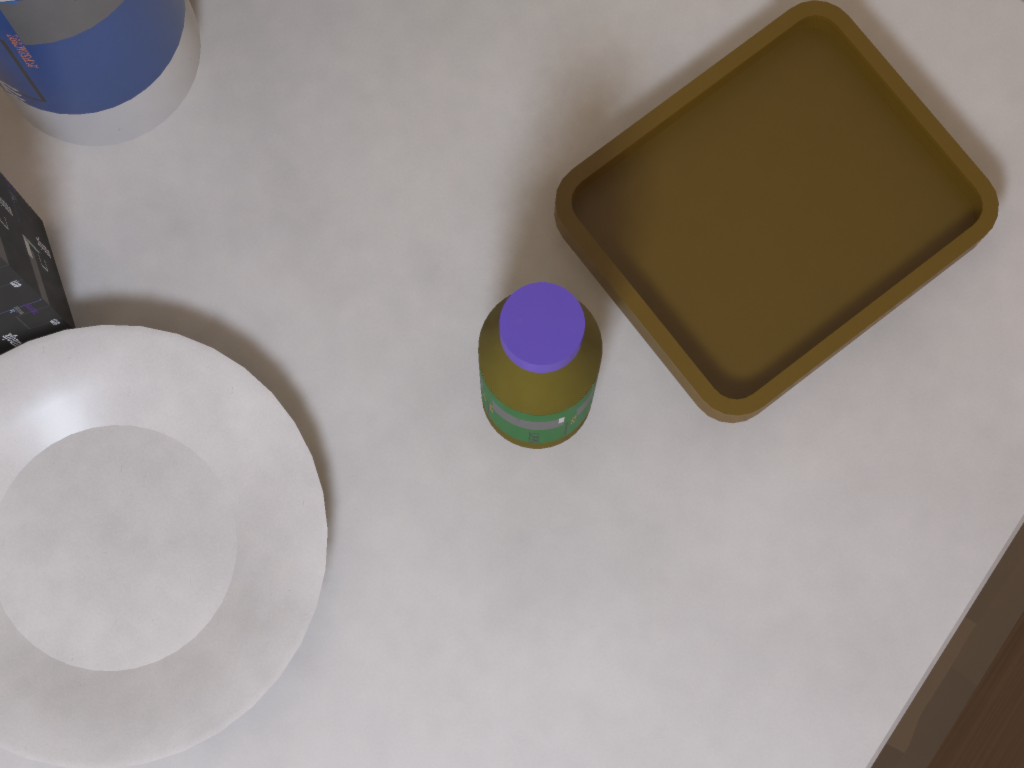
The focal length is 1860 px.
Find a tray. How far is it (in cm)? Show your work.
Pixel: (774, 210)
Edge pixels: (628, 319), (917, 97)
Apparent span = √((917 - 628)² + (319 - 97)²) = 364 px
True span ≈ 15.6 cm
Distance from the camera = focal length · true span / apparent span = 1860 · 15.6 / 364 = 79.7 cm
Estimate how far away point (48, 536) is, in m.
0.762
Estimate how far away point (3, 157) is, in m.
0.798
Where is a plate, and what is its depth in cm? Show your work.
Pixel: (145, 545)
Edge pixels: (164, 331), (164, 756)
Apparent span = 756 - 331 = 425 px
True span ≈ 17.0 cm
Distance from the camera = focal length · true span / apparent span = 1860 · 17.0 / 425 = 74.4 cm
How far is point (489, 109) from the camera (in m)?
0.803
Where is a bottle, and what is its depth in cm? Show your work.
Pixel: (539, 365)
Edge pixels: (479, 365), (599, 365)
Apparent span = 599 - 479 = 120 px
True span ≈ 4.4 cm
Distance from the camera = focal length · true span / apparent span = 1860 · 4.4 / 120 = 68.2 cm
